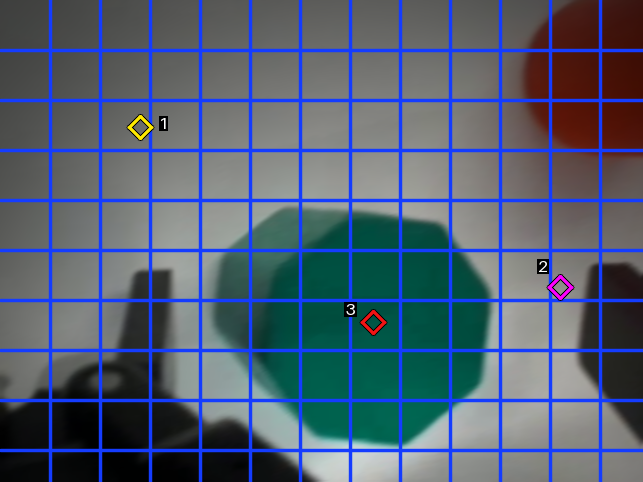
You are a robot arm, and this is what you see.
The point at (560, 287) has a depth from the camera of 20 centimeters.
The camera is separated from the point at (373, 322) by 15 centimeters.
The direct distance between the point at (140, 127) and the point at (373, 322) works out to 6 centimeters.
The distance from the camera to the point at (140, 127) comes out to 17 centimeters.
